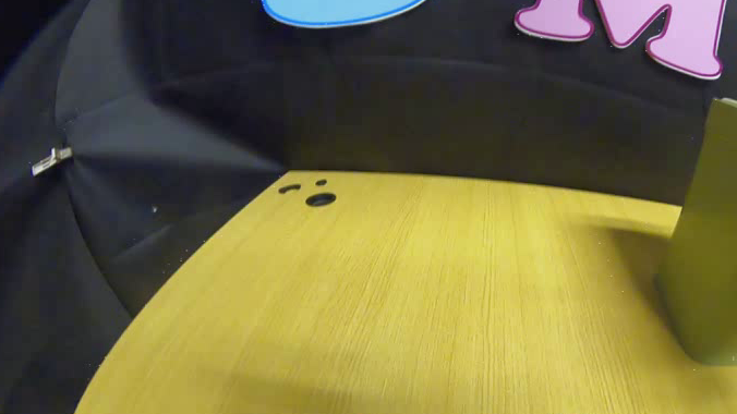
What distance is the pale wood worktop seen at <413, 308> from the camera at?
about 0.354 meters

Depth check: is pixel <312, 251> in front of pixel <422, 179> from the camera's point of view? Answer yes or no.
yes

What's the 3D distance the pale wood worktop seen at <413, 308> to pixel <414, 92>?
about 0.397 meters

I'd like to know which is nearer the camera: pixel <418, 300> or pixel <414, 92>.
pixel <418, 300>

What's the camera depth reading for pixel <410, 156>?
about 0.641 meters

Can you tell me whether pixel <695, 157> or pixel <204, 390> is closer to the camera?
pixel <204, 390>

